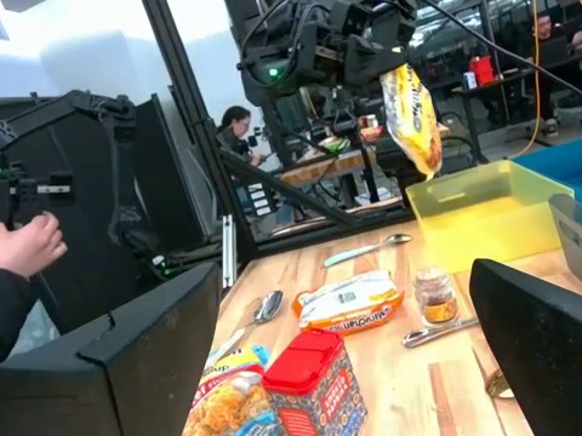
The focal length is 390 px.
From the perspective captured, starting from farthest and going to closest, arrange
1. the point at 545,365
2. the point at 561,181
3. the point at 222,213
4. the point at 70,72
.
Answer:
the point at 70,72, the point at 222,213, the point at 561,181, the point at 545,365

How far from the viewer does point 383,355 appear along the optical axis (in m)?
0.403

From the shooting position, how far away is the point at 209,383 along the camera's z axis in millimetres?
368

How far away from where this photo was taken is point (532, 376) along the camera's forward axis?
79mm

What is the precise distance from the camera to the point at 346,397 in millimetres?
310

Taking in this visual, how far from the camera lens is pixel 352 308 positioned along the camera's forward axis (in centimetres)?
46.8

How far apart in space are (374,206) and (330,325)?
41.6 centimetres

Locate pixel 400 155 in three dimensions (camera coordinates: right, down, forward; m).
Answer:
(0.196, -0.111, 0.687)

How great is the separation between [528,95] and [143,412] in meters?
4.491

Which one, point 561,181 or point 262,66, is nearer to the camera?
point 262,66

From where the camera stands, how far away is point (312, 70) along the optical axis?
47.7 cm

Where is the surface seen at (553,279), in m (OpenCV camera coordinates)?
(0.293, 0.068, 0.416)

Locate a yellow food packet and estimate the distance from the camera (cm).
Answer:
(409, 115), 48.1 cm

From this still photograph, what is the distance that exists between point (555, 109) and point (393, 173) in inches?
150.58

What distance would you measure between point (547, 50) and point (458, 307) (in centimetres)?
391.6

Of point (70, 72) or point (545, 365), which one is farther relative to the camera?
point (70, 72)

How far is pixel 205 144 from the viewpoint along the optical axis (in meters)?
0.800

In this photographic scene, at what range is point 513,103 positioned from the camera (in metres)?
3.734
